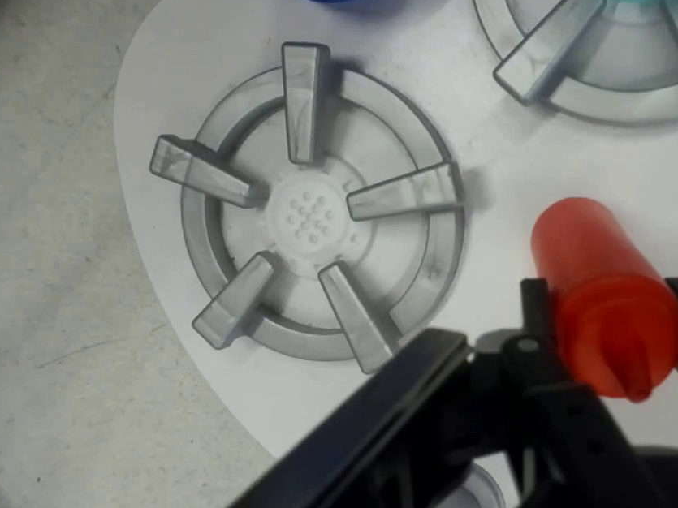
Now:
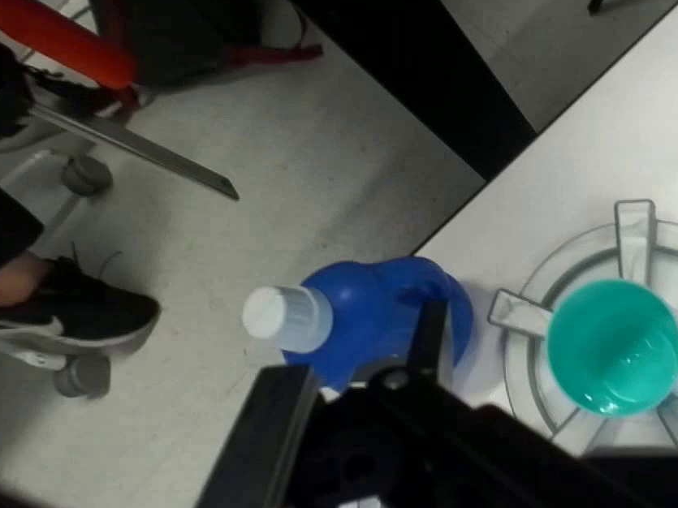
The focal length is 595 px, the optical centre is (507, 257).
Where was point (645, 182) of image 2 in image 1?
out of view
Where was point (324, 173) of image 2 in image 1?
out of view
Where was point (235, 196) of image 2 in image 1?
out of view
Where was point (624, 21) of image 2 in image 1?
out of view
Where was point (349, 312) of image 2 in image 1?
out of view
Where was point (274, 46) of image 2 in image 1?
out of view
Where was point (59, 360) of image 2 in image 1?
out of view
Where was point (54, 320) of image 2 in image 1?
out of view
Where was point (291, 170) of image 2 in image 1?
out of view
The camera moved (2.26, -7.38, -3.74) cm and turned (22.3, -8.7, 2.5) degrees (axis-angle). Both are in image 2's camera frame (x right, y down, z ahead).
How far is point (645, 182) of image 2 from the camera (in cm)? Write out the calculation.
Match in image 1: out of view, so can't triangulate
Estimated depth ≈ 30.5 cm
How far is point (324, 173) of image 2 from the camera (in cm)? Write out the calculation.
Match in image 1: out of view, so can't triangulate
Estimated depth ≈ 103.7 cm
